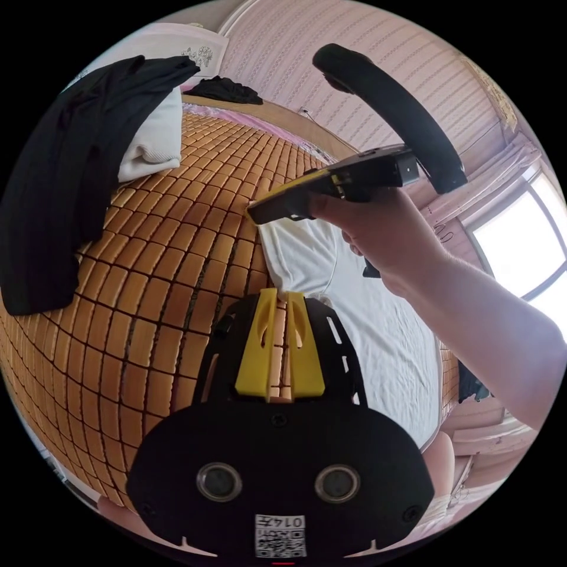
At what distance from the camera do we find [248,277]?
19.0 centimetres

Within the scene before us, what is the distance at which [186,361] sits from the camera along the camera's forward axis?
126mm

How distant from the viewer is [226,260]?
0.604 feet

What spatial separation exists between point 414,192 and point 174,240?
7.948ft

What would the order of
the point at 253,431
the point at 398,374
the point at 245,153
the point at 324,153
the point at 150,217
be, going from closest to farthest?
the point at 253,431
the point at 150,217
the point at 398,374
the point at 245,153
the point at 324,153

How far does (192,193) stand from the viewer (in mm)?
196

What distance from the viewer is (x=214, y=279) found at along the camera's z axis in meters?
0.17

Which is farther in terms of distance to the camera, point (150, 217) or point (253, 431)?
point (150, 217)

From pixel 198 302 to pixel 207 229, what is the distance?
95mm

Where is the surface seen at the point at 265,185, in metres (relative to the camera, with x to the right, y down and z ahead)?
(-0.037, -0.189, 0.272)

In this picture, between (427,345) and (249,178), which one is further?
(427,345)

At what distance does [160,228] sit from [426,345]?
1.968ft

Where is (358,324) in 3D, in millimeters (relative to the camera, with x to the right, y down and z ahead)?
(114, 56, 242)

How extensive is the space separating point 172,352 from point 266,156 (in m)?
0.44

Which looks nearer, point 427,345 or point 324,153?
point 427,345

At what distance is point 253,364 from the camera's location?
69mm

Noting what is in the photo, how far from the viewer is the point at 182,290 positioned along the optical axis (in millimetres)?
147

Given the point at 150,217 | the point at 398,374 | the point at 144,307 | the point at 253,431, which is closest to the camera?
the point at 253,431

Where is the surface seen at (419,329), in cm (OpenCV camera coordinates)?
(35.4, 10.7, 34.7)

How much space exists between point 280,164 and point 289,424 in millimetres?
455

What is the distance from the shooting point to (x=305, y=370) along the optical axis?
0.221 ft

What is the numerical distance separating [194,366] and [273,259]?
153mm

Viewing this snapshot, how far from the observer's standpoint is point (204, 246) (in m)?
0.18
